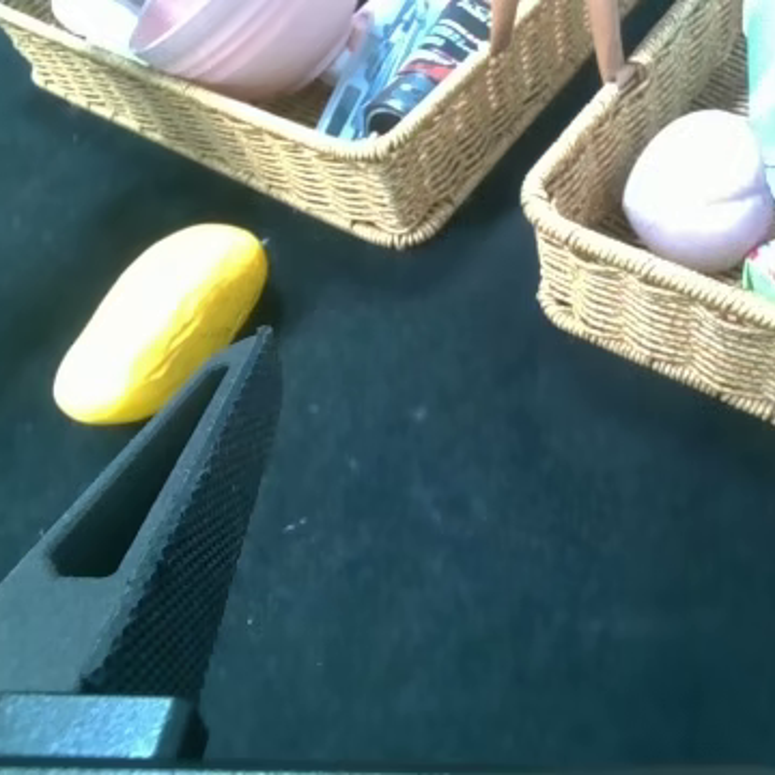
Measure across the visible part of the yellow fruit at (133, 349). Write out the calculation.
True size ~ 12.1 cm
Edge pixels: (68, 415), (251, 232)
Size in the image = sqrt((251 - 68)**2 + (415 - 232)**2) = 259 px
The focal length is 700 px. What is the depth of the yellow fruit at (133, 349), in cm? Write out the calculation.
Depth = focal length * true size / size in the image = 700 * 12.1 / 259 = 32.7 cm
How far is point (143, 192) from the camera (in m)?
0.437
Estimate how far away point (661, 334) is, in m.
0.286
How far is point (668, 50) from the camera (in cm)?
32.6
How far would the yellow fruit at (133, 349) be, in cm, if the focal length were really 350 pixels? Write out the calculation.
Depth = focal length * true size / size in the image = 350 * 12.1 / 259 = 16.4 cm
